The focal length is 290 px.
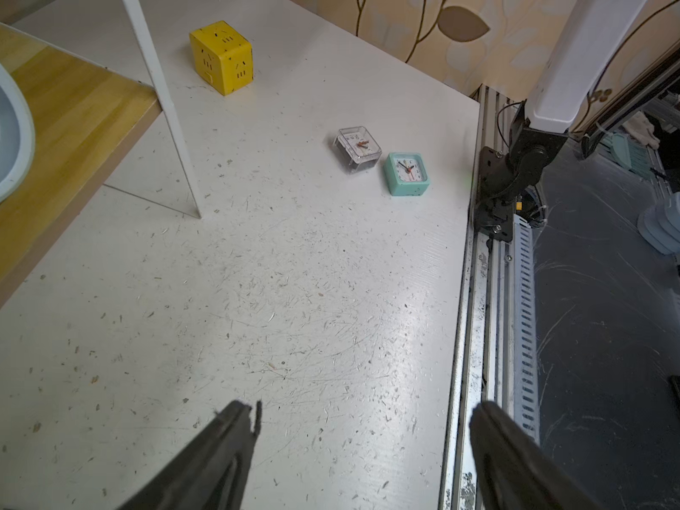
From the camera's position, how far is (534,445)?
0.224ft

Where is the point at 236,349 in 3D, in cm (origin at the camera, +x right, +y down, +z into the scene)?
(-10.8, 9.4, 31.3)

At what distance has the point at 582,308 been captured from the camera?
438mm

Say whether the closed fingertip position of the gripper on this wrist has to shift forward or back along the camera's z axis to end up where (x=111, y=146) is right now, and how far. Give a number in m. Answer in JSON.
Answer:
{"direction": "forward", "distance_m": 0.103}

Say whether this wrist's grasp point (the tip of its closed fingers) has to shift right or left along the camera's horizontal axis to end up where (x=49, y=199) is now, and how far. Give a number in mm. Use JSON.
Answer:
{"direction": "left", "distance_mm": 173}

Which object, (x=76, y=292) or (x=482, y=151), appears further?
(x=482, y=151)

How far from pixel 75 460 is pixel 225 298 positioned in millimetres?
165

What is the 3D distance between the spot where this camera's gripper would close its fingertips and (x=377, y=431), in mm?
252

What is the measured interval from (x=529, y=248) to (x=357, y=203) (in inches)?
12.20

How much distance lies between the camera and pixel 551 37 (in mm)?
547

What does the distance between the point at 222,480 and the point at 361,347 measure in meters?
0.270

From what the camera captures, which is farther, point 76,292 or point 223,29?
point 223,29

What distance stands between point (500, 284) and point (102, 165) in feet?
1.541

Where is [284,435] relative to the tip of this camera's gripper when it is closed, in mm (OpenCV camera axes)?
(-62, 119, 195)

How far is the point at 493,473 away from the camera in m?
0.077

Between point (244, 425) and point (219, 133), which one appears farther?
point (219, 133)

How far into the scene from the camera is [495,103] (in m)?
0.629

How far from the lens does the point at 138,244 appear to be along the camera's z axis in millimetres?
335

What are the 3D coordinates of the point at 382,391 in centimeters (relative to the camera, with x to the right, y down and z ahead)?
(5.1, 14.8, 32.6)

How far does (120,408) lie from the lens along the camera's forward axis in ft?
0.899

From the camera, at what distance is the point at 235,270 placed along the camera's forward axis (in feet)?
1.135

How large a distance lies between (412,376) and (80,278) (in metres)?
0.370

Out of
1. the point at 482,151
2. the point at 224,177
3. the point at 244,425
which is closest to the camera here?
the point at 244,425

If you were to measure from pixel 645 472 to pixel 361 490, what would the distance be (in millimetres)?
397

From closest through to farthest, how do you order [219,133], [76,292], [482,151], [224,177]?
[76,292]
[224,177]
[219,133]
[482,151]

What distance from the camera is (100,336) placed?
29.3cm

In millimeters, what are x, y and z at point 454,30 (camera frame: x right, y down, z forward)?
(252, -459, 599)
